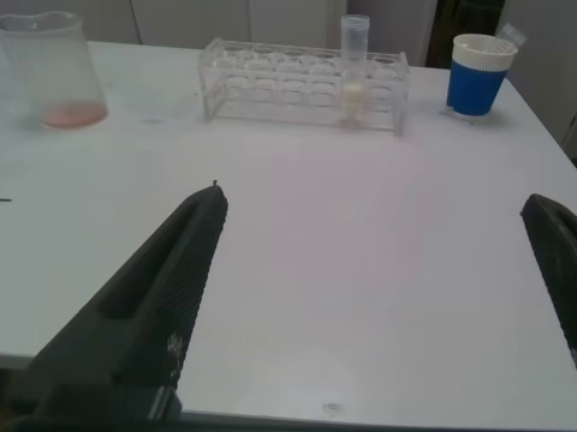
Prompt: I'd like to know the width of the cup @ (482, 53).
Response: 6.2 cm

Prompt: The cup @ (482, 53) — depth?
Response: 45.0 cm

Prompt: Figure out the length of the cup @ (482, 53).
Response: 10.1 cm

